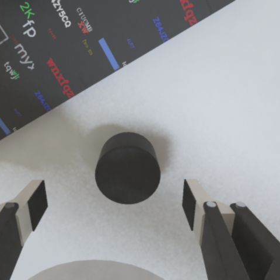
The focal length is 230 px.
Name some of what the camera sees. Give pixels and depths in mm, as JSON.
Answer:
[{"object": "cylinder", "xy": [128, 168], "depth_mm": 150}]

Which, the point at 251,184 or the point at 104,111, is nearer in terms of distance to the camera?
the point at 104,111

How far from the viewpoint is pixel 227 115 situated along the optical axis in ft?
0.576

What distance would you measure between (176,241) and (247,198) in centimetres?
7.3

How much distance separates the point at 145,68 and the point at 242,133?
89 millimetres

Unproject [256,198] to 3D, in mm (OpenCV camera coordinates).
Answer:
(99, 50, 200)

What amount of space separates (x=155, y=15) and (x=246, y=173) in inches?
5.48

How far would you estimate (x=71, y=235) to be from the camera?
20.5cm

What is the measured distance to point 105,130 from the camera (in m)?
0.175

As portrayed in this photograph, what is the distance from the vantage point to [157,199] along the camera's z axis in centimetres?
19.6

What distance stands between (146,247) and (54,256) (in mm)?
87

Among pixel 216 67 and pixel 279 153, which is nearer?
pixel 216 67

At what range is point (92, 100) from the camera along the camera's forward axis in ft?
0.548

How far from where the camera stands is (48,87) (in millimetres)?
153

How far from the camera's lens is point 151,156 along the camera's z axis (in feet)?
0.488

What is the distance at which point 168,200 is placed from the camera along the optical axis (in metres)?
0.197

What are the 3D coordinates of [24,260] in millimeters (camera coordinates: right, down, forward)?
(-110, 114, 212)
